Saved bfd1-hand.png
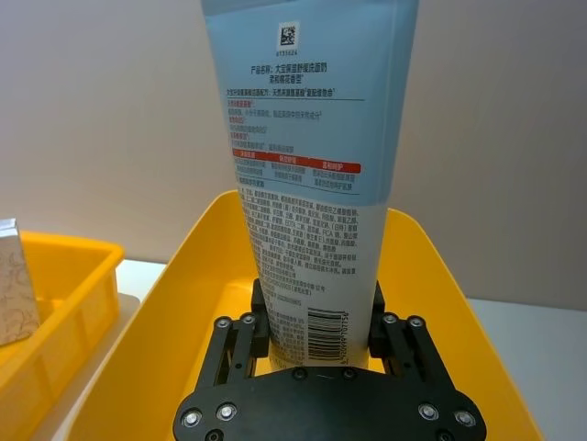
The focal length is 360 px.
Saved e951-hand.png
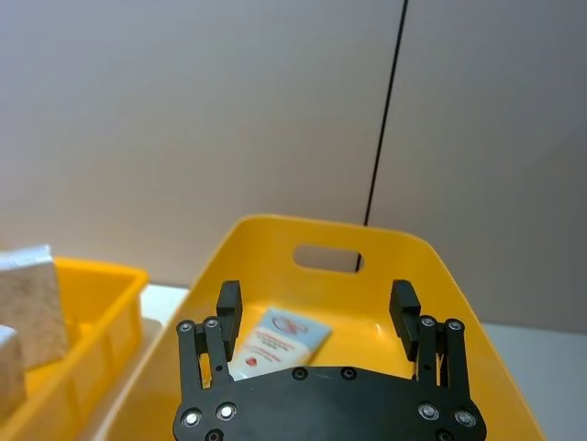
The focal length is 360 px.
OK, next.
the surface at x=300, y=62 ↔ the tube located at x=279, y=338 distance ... 27 cm
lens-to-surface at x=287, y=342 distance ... 34 cm
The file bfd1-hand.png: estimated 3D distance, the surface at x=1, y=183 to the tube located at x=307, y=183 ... 45 cm
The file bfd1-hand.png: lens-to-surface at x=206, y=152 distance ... 38 cm
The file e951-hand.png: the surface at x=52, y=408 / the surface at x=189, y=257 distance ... 23 cm
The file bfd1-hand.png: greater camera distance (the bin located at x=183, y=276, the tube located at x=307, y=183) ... the bin
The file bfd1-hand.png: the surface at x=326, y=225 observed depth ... 12 cm
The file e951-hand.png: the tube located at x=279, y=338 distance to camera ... 35 cm
